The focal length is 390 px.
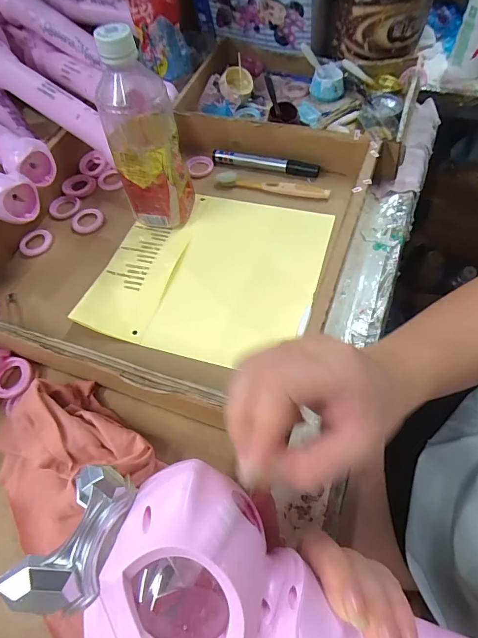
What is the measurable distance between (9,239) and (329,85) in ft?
1.49

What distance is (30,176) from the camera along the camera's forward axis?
42.3 centimetres

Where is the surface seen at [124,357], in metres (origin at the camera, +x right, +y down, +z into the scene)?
(-0.109, 0.037, 0.375)

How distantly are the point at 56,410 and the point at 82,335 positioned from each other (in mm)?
93

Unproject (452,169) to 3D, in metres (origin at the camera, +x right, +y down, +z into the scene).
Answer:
(0.444, -0.310, 0.813)

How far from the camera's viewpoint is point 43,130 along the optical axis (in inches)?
22.55

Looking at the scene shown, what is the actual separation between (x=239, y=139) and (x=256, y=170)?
4.5 cm

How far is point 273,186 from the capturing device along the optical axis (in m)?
0.47

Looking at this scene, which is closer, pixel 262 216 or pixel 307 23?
pixel 262 216

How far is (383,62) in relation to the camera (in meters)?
0.54

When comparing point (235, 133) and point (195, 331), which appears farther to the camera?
point (235, 133)

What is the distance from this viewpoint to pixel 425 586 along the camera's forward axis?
0.33 metres

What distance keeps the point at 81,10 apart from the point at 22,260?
381mm

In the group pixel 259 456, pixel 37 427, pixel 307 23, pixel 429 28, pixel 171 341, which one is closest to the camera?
pixel 259 456

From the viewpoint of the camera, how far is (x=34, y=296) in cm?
41.7

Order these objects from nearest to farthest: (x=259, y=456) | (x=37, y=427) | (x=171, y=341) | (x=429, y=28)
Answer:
1. (x=259, y=456)
2. (x=37, y=427)
3. (x=171, y=341)
4. (x=429, y=28)

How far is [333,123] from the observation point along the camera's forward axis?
521 millimetres

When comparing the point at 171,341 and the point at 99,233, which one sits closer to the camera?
the point at 171,341

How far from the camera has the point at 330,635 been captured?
0.18m

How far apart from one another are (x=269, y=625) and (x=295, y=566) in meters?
0.03

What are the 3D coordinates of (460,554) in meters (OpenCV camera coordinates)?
(0.171, 0.182, 0.298)

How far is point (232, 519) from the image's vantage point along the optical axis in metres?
0.17

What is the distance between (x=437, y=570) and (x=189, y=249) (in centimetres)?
37.7
